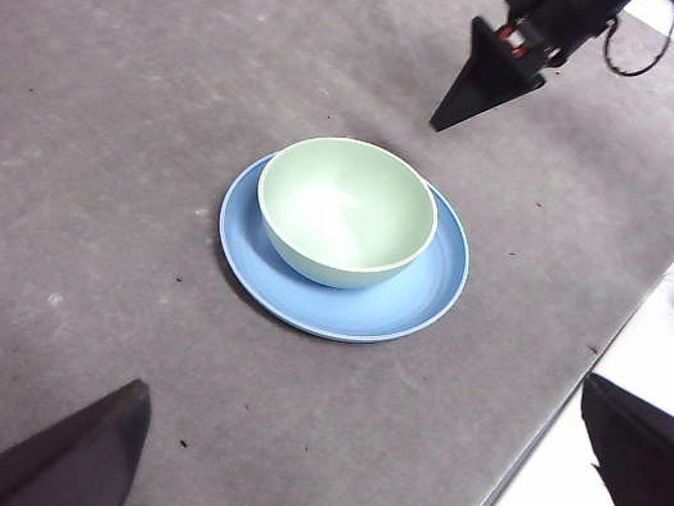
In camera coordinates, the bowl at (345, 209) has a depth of 49.9 cm.
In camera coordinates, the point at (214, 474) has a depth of 35.2 cm.
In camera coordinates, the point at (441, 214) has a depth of 50.6 cm.
